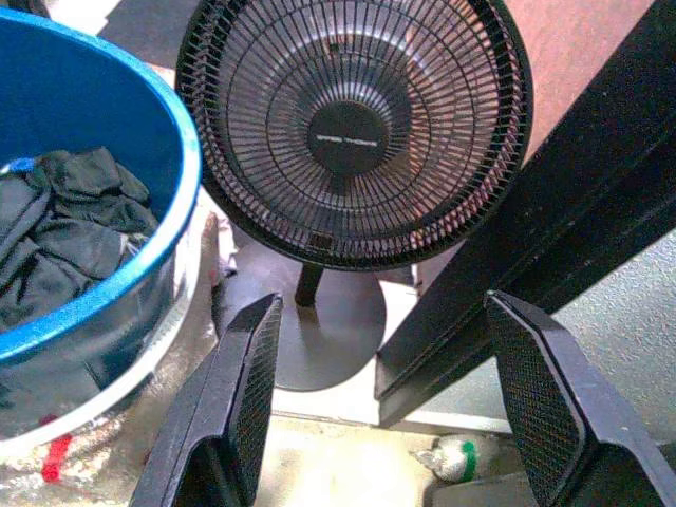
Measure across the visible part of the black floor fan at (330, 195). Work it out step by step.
Physical size ≈ 30.5 cm
Edge pixels: (210, 195), (503, 195)
Apparent size = 503 - 210 = 293 px
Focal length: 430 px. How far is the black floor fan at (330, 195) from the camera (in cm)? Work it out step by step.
Distance = focal length × physical size / apparent size = 430 × 30.5 / 293 = 44.8 cm
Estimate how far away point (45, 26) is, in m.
0.341
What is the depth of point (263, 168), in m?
0.450
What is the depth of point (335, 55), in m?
0.380
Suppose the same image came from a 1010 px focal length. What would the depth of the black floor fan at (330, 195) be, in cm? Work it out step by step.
Distance = focal length × physical size / apparent size = 1010 × 30.5 / 293 = 105.1 cm
